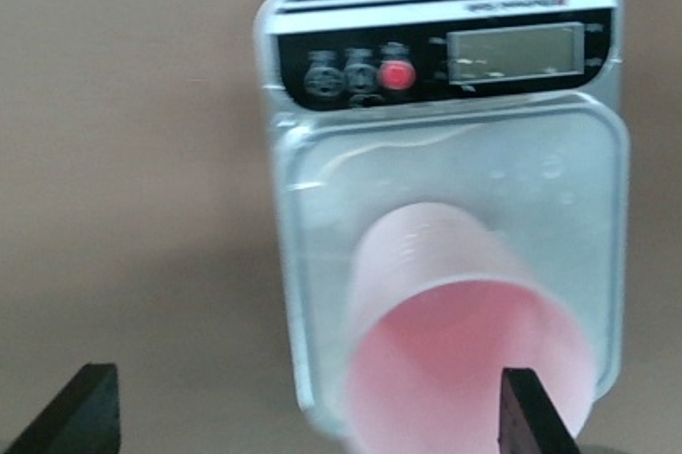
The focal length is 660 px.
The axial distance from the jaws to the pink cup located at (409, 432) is 4.5 cm.
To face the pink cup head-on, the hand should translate 2.9 cm right and 3.9 cm down.
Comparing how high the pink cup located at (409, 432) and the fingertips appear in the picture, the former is lower.
